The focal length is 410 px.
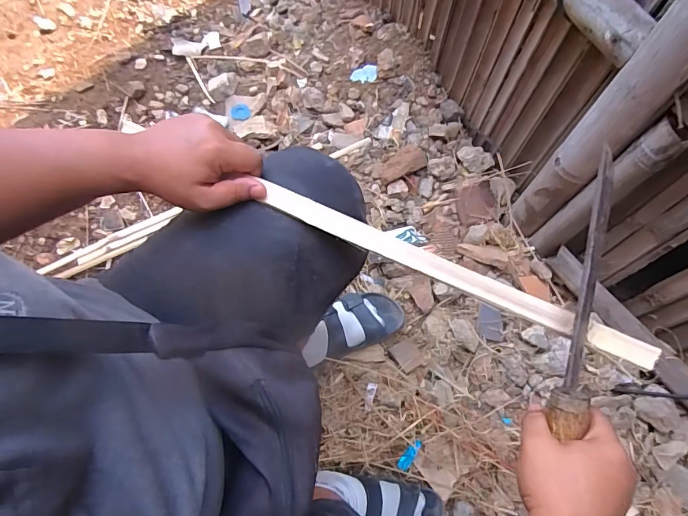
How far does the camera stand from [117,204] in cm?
89.9

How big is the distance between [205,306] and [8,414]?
21.4 centimetres

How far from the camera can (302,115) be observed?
3.054ft

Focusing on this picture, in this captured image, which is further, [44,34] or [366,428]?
[44,34]

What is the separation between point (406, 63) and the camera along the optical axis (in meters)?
0.938

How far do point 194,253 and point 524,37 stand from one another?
0.668 metres

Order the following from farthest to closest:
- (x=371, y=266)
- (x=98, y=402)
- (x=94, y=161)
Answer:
(x=371, y=266), (x=94, y=161), (x=98, y=402)

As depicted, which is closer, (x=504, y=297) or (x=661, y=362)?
(x=504, y=297)

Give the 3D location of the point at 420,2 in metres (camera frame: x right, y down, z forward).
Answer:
(0.165, -0.554, 0.907)

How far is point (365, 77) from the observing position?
0.947m

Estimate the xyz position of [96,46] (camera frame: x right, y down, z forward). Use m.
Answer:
(-0.639, -0.543, 1.062)

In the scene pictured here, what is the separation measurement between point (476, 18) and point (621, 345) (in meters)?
0.678

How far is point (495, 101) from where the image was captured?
83.3cm

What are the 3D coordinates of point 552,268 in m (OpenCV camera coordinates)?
(0.389, 0.020, 0.764)

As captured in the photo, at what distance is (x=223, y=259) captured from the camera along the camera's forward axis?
415 millimetres

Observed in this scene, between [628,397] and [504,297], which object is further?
[628,397]

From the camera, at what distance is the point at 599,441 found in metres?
0.327

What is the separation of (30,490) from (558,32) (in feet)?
2.700

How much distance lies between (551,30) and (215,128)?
22.90 inches

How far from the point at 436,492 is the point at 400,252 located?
522 millimetres

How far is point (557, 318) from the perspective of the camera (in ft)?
1.235

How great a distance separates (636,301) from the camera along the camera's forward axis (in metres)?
0.735

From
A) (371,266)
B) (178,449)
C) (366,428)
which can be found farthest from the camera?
(371,266)
